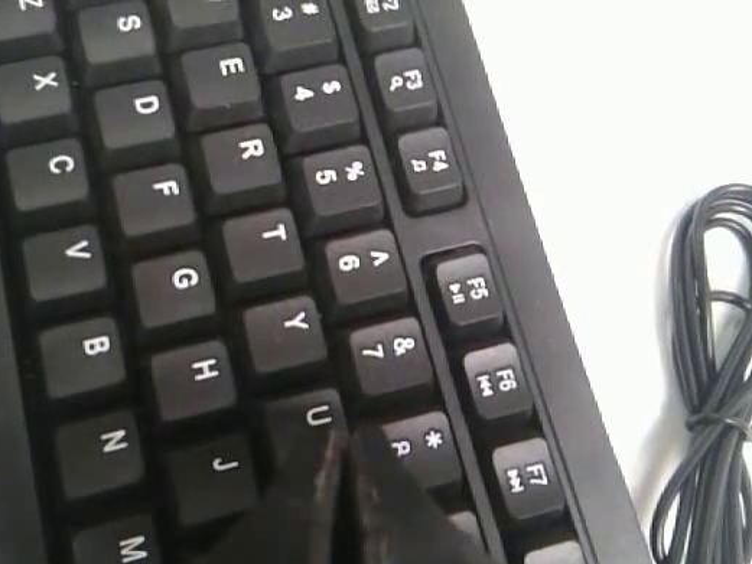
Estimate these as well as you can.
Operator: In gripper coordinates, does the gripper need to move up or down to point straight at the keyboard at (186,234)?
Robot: Go up.
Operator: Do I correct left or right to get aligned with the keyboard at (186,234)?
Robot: Left, judging by the image.
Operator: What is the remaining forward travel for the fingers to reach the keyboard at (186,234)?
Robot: 1.5 inches along the approach axis.
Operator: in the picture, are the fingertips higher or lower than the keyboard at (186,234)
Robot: The fingertips are lower in the picture.
